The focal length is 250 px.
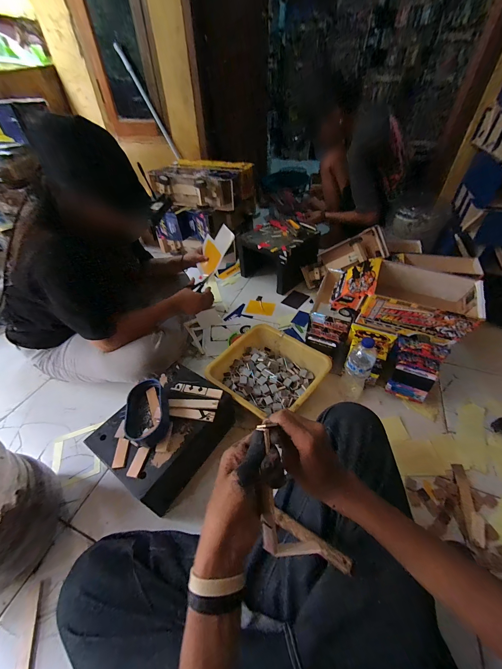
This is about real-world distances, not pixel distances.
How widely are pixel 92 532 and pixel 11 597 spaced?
0.143m

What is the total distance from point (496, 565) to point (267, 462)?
56.8 cm

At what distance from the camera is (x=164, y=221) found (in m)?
1.216

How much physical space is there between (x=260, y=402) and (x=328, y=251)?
2.343 ft

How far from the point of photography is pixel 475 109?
40.66 inches

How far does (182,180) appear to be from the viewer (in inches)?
47.69

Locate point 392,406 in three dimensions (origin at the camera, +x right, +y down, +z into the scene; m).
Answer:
(0.410, 0.207, 0.737)

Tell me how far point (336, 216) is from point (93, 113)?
1.486 metres

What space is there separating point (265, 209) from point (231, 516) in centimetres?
180.8

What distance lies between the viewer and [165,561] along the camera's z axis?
0.434 meters

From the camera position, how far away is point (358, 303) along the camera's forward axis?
709mm

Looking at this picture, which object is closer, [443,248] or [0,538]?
[0,538]

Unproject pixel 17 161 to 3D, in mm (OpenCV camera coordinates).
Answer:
(-947, -702, 1035)

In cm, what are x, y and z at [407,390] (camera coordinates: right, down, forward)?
(43.8, 15.6, 71.4)

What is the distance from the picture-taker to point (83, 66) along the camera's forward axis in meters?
1.305

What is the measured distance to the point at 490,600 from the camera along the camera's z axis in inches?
11.37

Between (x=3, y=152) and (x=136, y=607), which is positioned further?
(x=3, y=152)

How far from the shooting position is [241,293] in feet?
3.863

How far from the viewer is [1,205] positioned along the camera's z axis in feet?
3.589

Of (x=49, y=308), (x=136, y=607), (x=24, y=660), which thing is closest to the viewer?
(x=136, y=607)

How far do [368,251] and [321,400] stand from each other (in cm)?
60.9

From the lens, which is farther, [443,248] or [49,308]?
[443,248]

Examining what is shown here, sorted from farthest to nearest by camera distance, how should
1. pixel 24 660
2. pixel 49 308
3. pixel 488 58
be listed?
pixel 488 58 > pixel 49 308 > pixel 24 660
